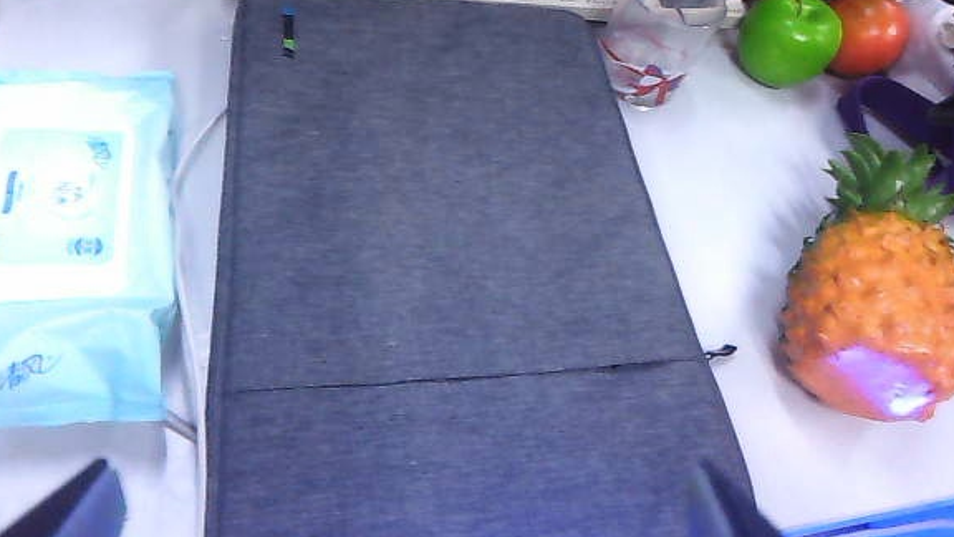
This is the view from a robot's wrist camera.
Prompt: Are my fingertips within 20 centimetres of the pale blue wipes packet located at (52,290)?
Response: no

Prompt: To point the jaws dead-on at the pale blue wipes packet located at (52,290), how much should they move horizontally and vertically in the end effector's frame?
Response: left: 18.9 centimetres, down: 14.1 centimetres

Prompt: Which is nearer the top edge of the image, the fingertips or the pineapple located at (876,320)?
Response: the pineapple located at (876,320)

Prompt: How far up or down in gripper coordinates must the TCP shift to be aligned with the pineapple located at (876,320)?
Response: down: 20.3 centimetres

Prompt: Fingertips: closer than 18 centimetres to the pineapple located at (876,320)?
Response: no

